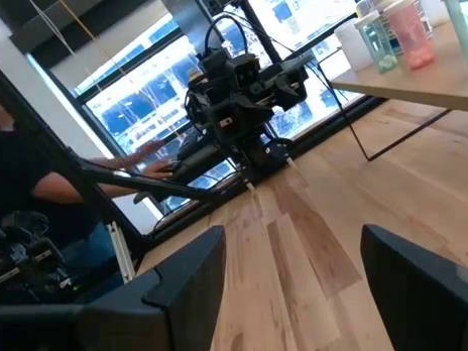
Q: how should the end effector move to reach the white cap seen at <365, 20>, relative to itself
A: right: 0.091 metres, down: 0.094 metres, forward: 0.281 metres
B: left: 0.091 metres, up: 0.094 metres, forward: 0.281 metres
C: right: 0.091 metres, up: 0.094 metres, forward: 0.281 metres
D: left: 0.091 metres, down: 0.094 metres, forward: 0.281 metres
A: C
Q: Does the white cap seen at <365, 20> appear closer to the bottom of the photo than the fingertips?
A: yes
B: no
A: B
